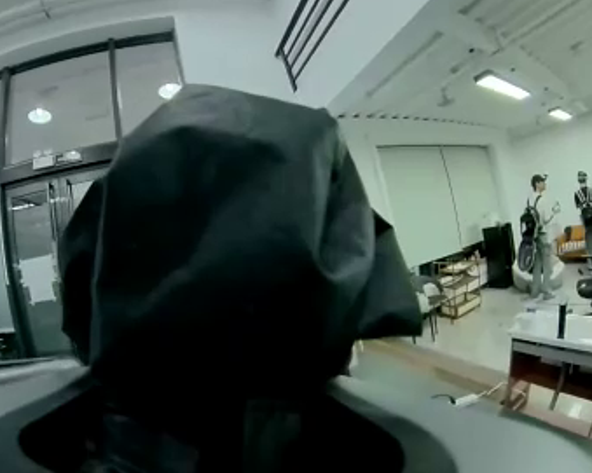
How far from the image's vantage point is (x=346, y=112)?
3.350 meters

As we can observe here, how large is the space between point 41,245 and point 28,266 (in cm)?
31.4

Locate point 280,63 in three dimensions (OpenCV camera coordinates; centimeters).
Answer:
(-9.4, -230.9, 325.5)

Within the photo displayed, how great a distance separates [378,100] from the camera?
3124mm

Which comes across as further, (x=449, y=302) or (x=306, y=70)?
(x=449, y=302)

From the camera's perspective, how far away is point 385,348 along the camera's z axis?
282.4cm

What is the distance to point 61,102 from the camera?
7.790 feet

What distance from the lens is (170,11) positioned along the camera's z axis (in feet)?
8.933

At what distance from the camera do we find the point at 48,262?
7.116 feet

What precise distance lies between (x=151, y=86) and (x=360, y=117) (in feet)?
9.474

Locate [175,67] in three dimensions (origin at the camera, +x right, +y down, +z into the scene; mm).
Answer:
(-1518, -2399, 3045)

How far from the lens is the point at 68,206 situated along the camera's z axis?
7.652 feet

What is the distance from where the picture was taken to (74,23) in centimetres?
212.2

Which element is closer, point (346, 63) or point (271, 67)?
point (346, 63)

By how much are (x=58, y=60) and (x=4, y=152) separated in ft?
5.186

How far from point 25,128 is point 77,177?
3.920 ft

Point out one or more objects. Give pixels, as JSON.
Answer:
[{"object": "umbrella", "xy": [215, 274]}]

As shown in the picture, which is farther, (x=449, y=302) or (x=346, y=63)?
(x=449, y=302)
